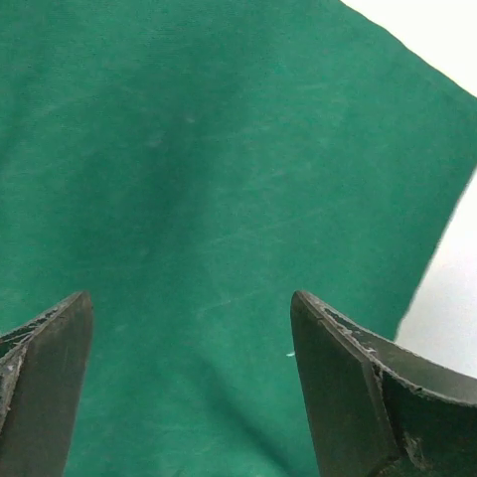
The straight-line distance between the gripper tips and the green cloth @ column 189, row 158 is 3.8 inches.
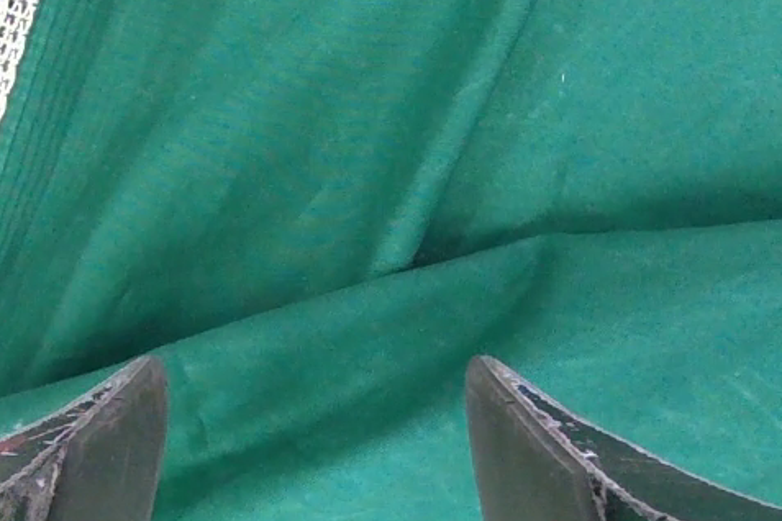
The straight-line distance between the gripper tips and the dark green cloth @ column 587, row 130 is 5.3 inches.
